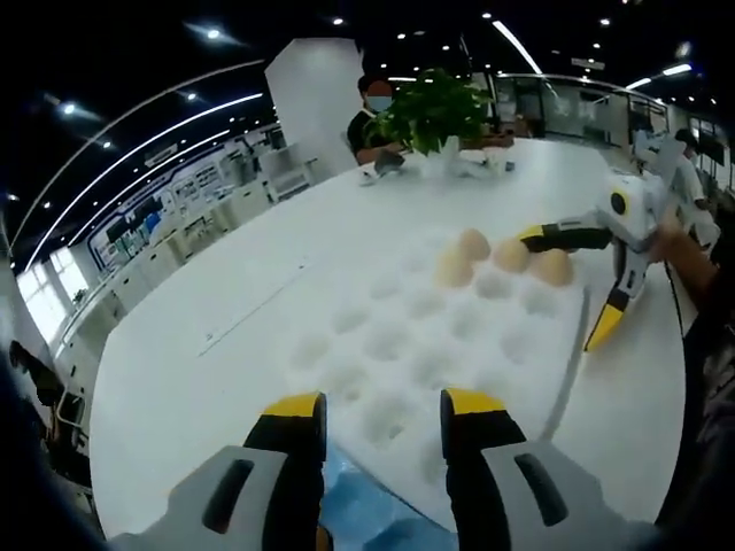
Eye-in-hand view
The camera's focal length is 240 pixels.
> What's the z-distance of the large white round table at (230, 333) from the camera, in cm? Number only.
31.3
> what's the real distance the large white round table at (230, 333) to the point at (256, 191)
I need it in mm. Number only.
2409
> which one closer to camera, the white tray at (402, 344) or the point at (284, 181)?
white tray at (402, 344)
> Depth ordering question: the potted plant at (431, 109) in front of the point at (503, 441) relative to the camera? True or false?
False
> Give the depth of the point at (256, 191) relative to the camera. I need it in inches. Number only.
87.6
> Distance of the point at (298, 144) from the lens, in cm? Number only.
257.6
